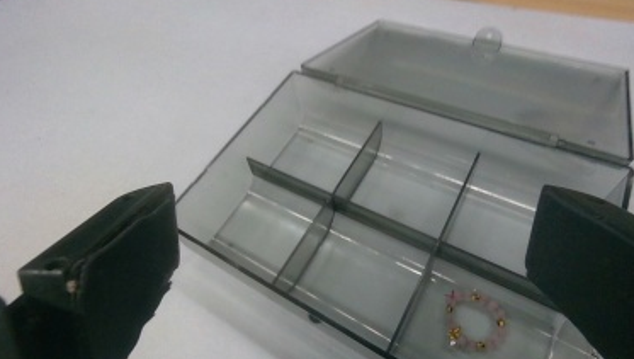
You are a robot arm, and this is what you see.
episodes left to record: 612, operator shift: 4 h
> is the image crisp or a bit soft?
It's a bit soft and hazy overall.
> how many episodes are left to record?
612 episodes
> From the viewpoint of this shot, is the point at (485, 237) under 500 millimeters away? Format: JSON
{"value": true}
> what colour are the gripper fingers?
They're very dark, close to black.
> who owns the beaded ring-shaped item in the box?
Can't tell who owns it from the photo.
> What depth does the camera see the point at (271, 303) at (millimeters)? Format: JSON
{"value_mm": 195}
